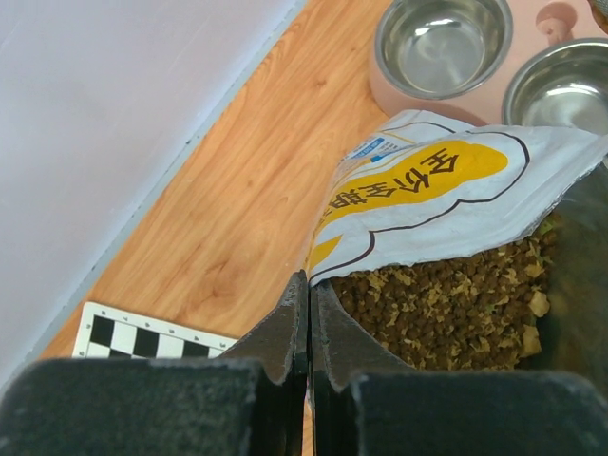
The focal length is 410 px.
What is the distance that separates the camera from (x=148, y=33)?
0.425m

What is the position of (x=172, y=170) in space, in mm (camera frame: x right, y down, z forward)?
(-177, -77, 558)

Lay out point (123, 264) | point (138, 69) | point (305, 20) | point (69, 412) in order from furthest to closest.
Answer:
point (123, 264)
point (305, 20)
point (138, 69)
point (69, 412)

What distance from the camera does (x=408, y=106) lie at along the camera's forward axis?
1.439ft

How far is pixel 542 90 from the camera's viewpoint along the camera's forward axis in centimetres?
39.8

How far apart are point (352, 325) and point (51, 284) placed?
582 millimetres

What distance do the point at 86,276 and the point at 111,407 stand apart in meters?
0.625

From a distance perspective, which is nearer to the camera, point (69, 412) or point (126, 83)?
point (69, 412)

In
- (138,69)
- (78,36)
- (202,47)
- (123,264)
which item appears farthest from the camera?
(123,264)

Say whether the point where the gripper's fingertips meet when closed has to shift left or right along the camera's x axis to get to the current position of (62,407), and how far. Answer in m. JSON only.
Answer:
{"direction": "left", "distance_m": 0.021}

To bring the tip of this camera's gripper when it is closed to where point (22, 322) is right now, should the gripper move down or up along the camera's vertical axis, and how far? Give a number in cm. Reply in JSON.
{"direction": "down", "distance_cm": 11.0}

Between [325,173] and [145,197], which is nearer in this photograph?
[325,173]

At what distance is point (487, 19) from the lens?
42.3 cm

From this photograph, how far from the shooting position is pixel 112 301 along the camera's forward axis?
560mm

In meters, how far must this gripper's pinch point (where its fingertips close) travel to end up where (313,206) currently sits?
0.339

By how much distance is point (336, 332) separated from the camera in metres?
0.091

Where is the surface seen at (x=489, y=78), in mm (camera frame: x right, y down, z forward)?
(179, -144, 390)

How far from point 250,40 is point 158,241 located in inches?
11.33

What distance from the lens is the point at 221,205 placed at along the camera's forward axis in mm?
526

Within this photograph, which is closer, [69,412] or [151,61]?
[69,412]

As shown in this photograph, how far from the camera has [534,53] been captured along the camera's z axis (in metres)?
0.387

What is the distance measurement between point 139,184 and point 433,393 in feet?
1.888

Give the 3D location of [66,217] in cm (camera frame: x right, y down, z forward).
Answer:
(-28.7, -1.3, 50.1)

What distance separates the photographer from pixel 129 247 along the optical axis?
56.4 centimetres

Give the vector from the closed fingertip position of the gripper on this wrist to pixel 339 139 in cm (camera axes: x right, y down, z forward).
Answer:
(4.0, -12.4, 33.7)

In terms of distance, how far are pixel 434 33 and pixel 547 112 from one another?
152mm

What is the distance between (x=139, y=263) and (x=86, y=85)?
23.6 centimetres
